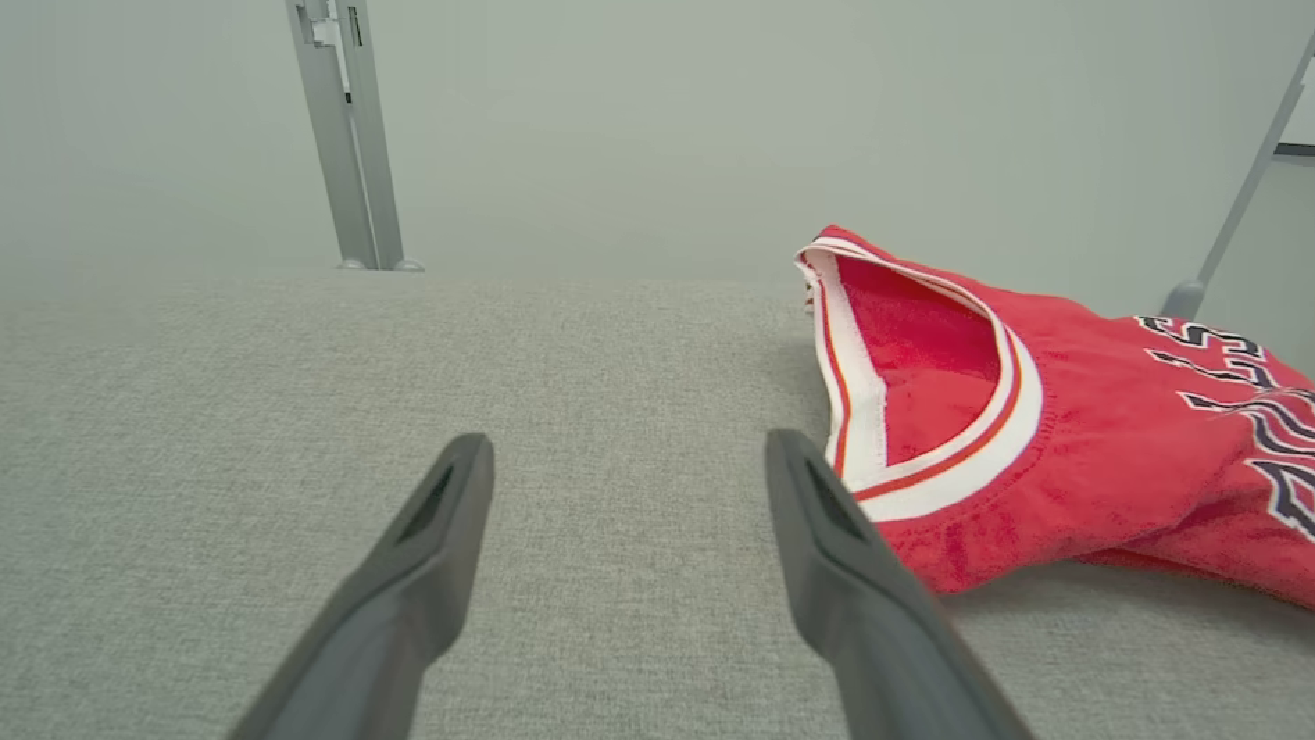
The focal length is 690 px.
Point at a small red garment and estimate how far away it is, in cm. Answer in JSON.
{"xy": [1056, 432], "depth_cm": 23.2}
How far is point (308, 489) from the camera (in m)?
0.267
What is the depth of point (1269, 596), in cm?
24.0
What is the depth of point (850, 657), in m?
0.076
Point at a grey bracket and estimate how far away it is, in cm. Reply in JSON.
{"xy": [340, 68], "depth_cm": 69.4}
